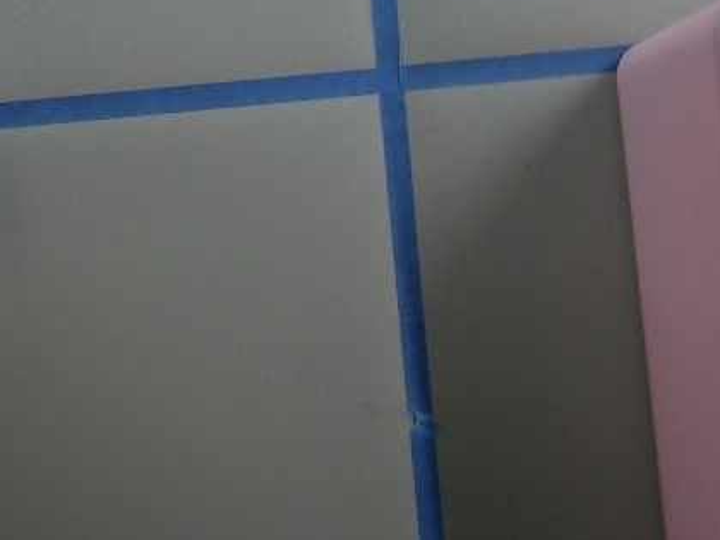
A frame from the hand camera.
1. Quick one: depth of point (x=381, y=379)?
[a] 175 mm
[b] 52 mm
[c] 320 mm
[d] 96 mm
[c] 320 mm
2. Quick one: depth of point (x=294, y=170)?
[a] 642 mm
[b] 211 mm
[c] 443 mm
[d] 306 mm
[d] 306 mm
3. Quick one: depth of point (x=419, y=319)?
[a] 161 mm
[b] 319 mm
[c] 628 mm
[d] 1240 mm
[b] 319 mm
